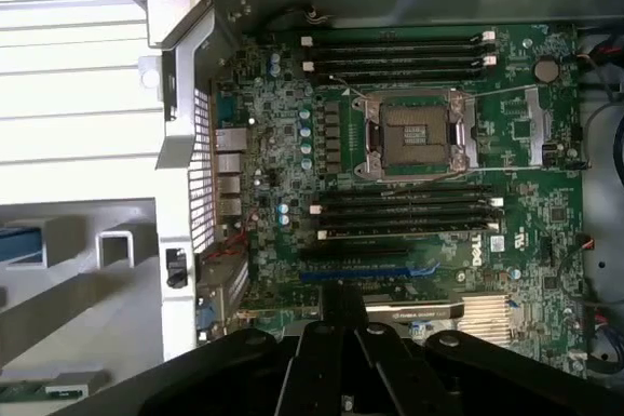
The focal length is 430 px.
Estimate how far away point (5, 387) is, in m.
0.36
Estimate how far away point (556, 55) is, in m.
0.36
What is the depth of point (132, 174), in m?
0.37
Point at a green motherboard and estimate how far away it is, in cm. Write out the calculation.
Location: (410, 170)
Opposite edges: (241, 203), (581, 199)
Size in pixels = √((581 - 241)² + (203 - 199)²) = 340 px
True size ≈ 29.0 cm
Distance from the camera = focal length · true size / size in pixels = 430 · 29.0 / 340 = 36.7 cm
